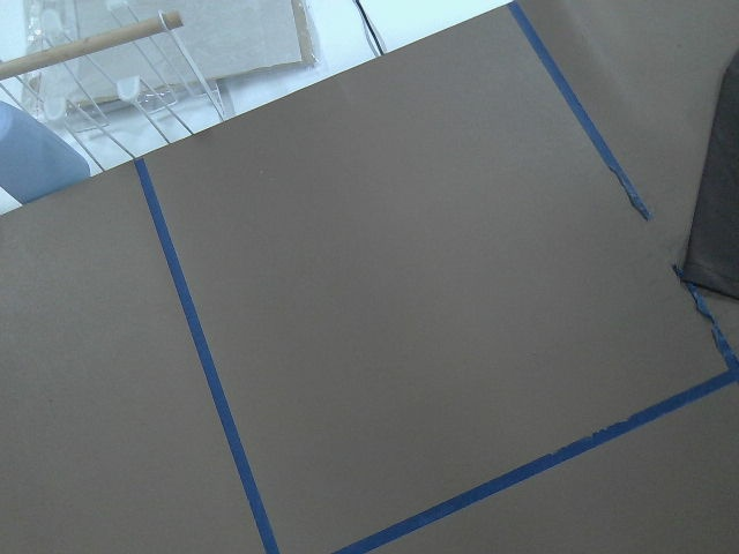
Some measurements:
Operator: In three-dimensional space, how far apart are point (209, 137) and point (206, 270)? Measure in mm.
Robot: 135
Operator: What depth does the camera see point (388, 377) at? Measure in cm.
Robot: 45.4
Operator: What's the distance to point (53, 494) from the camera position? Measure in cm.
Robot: 44.7
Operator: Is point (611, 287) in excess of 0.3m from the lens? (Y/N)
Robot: Y.
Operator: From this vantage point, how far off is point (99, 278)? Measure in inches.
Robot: 19.4
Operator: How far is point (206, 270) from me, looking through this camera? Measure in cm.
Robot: 48.9
